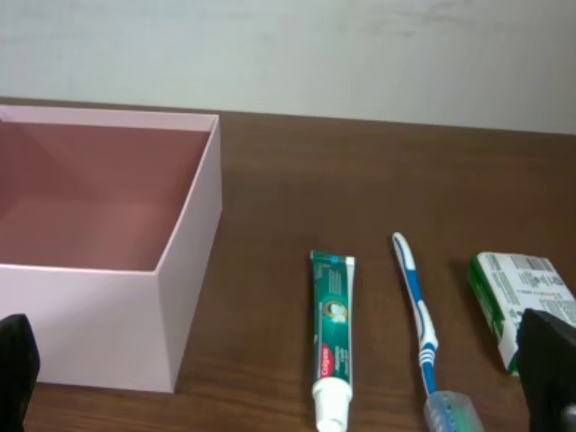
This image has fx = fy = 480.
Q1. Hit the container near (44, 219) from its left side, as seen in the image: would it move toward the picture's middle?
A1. yes

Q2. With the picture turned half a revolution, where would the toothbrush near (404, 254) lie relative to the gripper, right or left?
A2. left

